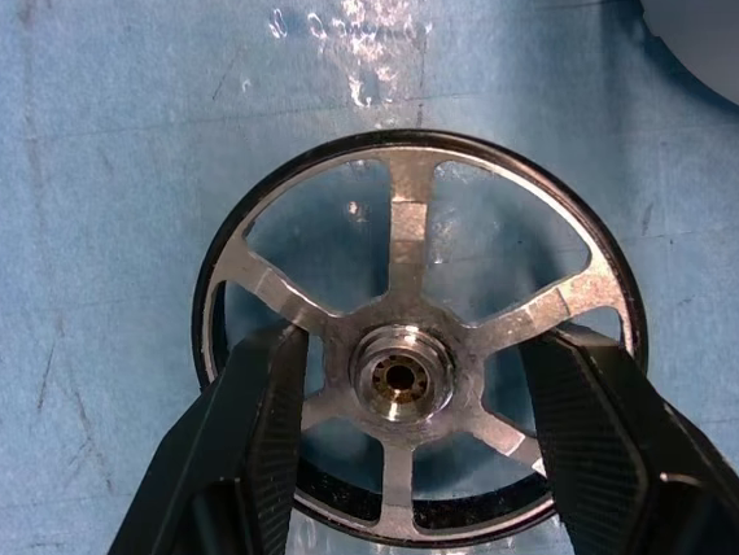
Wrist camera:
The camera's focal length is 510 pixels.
Q: From the camera, how far is the spot at (571,503)? Measure in inches. No need to be exact.
A: Approx. 3 inches.
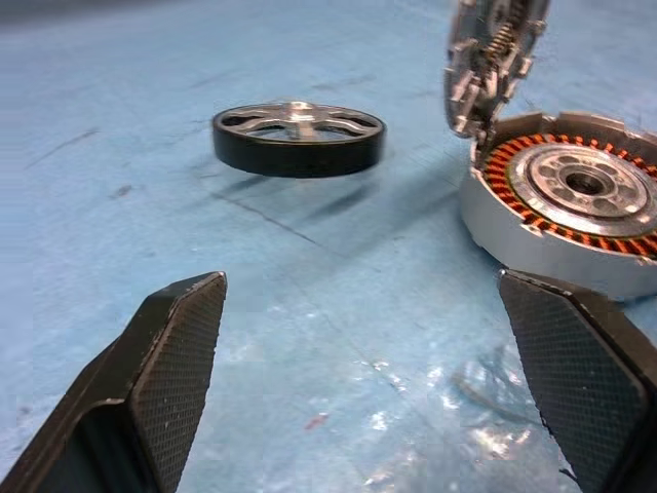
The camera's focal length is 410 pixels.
Q: From the camera, how far is the spot at (378,426)? Measure in inches. No need to be exact.
A: Approx. 5 inches.
